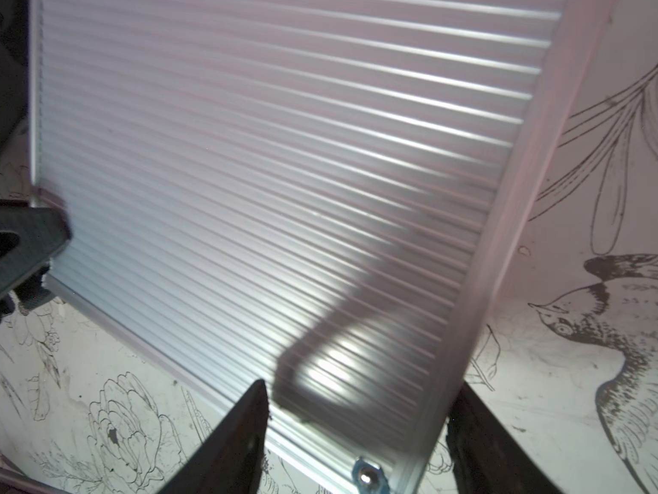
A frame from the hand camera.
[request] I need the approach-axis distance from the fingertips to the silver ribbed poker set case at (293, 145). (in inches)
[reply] 1.0 inches.
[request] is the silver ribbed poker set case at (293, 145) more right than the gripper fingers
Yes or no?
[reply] No.
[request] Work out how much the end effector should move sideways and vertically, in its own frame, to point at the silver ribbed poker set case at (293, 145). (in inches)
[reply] Left by 0.8 inches and up by 2.8 inches.
